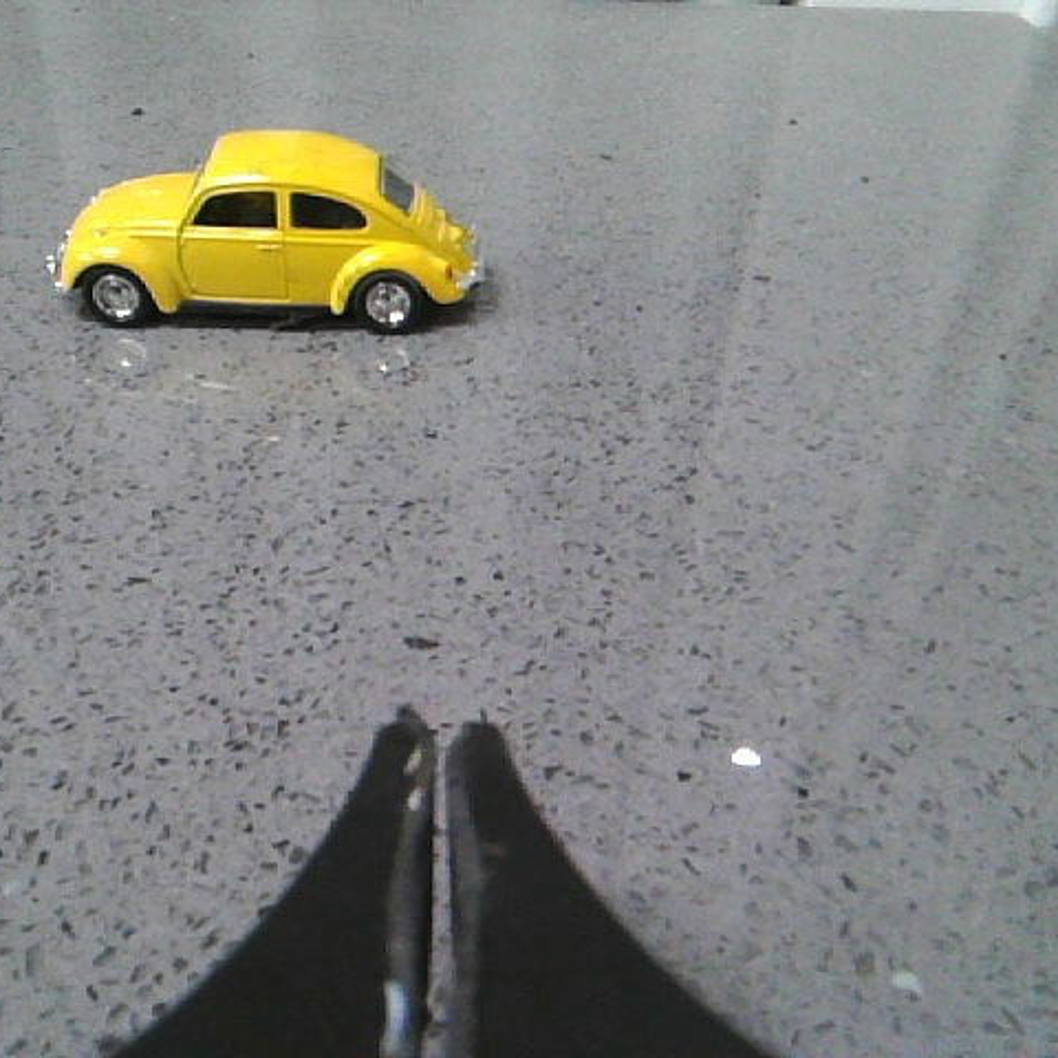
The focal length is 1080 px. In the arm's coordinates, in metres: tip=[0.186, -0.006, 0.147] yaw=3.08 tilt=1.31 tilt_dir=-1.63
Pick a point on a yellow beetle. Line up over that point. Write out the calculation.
Yellow beetle: pixel (292, 219)
Where the gripper would land: (446, 998)
Offset right in the image ~ -0.032 m
Offset up in the image ~ 0.181 m
Image right, in the arm's axes = (cos(yaw), sin(yaw)) = (cos(3.08), sin(3.08)) = (-0.998, 0.062)
Image up, in the arm's axes = (-sin(yaw), cos(yaw)) = (-0.062, -0.998)
Move = offset right * image right + offset up * image up = -0.032 * (-0.998, 0.062) + 0.181 * (-0.062, -0.998) = (0.021, -0.183) m
Target = tip + move = (0.186, -0.006) + (0.021, -0.183) = (0.207, -0.189) m
Distance to move = sqrt(0.021**2 + (-0.183)**2) = 0.184 m
Already lined up (within 0.02 m)? 0.184 >= 0.02, so no
